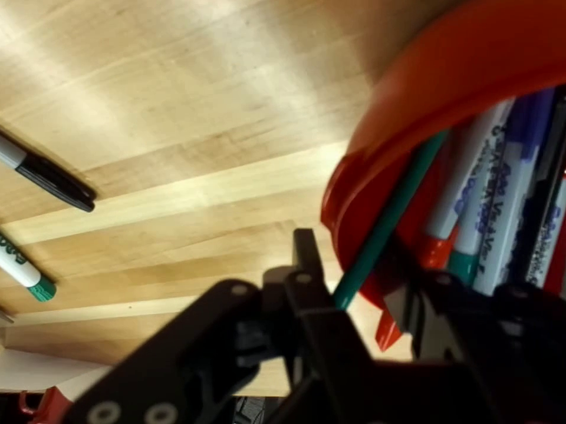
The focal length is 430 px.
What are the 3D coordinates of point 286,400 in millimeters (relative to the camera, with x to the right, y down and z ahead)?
(1, 37, 85)

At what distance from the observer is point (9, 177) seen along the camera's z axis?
27.4cm

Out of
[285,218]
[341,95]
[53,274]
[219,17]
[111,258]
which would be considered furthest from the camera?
[53,274]

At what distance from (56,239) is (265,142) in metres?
0.20

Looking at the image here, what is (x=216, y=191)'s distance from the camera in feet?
0.85

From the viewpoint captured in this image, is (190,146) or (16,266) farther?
(16,266)

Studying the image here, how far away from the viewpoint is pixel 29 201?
291mm

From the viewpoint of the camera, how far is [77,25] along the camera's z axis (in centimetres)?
18.3

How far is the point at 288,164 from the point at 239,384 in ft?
0.45

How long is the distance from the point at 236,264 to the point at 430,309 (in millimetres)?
220

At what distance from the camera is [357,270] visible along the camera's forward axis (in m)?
0.15

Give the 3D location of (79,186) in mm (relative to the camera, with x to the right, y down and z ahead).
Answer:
(-129, -16, 271)

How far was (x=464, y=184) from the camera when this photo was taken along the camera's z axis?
0.16m

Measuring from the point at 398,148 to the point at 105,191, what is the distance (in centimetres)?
21.2

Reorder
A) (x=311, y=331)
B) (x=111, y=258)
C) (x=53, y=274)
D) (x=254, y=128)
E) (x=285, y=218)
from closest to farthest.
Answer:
(x=311, y=331) < (x=254, y=128) < (x=285, y=218) < (x=111, y=258) < (x=53, y=274)

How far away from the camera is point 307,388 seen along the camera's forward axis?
0.09 metres

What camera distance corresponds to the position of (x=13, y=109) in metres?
0.23

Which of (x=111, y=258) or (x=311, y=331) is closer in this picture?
(x=311, y=331)

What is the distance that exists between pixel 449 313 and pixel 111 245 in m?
0.28

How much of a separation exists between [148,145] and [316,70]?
104 mm

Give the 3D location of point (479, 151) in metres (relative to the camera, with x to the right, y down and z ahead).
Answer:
(0.071, -0.022, 0.160)

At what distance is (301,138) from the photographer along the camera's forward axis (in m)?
0.22

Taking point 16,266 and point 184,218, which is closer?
point 184,218
